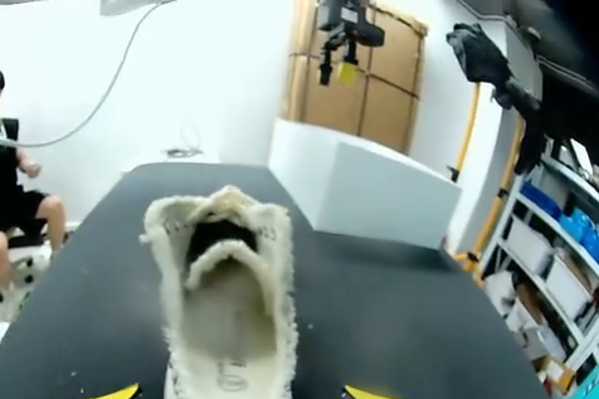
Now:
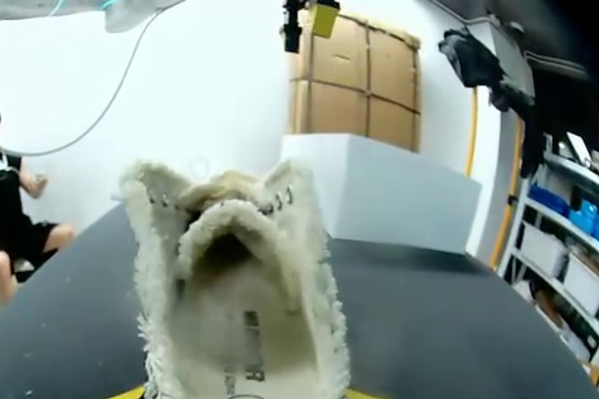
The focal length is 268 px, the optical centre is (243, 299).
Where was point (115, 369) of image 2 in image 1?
[141, 354]
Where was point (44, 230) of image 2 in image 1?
[35, 199]
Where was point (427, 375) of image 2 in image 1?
[380, 364]
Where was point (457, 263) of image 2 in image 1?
[433, 261]
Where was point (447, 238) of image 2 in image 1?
[426, 235]
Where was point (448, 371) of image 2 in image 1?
[399, 362]
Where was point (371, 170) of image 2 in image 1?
[358, 172]
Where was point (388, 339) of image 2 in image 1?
[352, 331]
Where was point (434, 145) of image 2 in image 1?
[430, 128]
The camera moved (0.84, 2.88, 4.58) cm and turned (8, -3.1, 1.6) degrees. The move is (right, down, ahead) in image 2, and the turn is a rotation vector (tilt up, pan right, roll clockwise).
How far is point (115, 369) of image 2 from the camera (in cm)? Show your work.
In image 1: (141, 354)
Lens distortion: too large to triangulate
Estimated depth: about 13.5 cm
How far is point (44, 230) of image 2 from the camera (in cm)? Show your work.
In image 1: (35, 199)
Lens distortion: too large to triangulate
Estimated depth: about 104.3 cm
